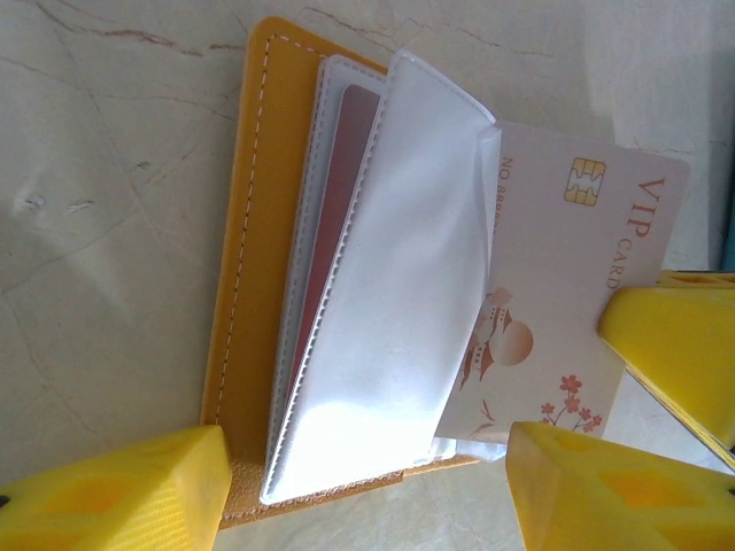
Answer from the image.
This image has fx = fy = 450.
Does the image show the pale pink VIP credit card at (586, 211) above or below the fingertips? above
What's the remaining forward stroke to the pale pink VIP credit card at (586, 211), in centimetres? around 4.5 centimetres
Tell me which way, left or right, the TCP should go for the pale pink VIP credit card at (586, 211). right
